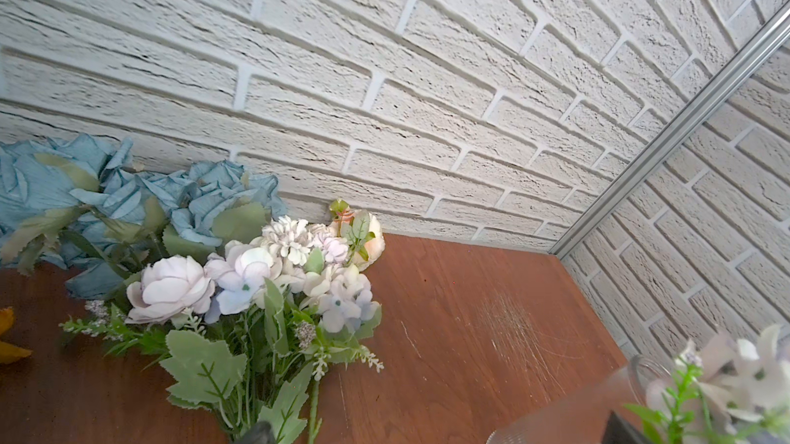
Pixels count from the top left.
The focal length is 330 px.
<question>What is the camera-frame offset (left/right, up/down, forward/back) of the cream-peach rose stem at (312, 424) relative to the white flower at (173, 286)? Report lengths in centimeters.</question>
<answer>6.0 centimetres to the right; 12.3 centimetres down; 7.8 centimetres forward</answer>
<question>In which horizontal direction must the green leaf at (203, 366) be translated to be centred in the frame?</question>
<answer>right</answer>
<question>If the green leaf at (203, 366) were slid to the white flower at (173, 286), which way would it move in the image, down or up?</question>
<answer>up</answer>
